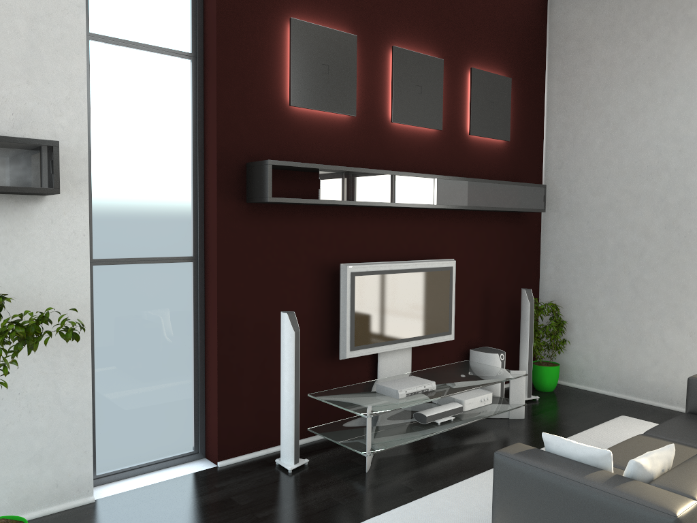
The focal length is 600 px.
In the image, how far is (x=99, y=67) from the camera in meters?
4.05

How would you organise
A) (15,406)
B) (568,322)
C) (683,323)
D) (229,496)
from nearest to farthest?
(15,406) < (229,496) < (683,323) < (568,322)

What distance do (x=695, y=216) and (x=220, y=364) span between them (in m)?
4.70

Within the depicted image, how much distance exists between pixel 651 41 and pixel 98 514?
21.2ft

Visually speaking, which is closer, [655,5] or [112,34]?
[112,34]

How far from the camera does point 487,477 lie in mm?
4372

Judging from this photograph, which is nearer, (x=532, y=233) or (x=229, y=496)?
(x=229, y=496)

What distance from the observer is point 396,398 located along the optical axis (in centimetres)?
485

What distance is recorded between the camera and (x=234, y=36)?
14.6ft

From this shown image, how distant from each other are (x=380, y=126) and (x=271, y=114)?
116 cm

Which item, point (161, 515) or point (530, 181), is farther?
point (530, 181)

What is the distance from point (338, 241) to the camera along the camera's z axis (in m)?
5.18

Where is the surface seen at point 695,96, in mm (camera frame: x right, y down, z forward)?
(3351, -1595, 5833)

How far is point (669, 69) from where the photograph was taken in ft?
19.7

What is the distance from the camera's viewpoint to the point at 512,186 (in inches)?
246

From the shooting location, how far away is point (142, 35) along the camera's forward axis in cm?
422

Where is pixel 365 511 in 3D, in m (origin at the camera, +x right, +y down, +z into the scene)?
(0.11, 1.59, 3.84)

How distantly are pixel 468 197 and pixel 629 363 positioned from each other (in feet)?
8.41

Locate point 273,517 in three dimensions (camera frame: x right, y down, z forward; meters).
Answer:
(-0.47, 1.59, 3.75)

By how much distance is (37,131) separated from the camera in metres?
3.63

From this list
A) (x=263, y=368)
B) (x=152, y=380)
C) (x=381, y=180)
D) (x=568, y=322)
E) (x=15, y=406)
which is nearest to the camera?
(x=15, y=406)

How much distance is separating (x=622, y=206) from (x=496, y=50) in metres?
2.14

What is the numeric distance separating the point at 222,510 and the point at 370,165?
120 inches
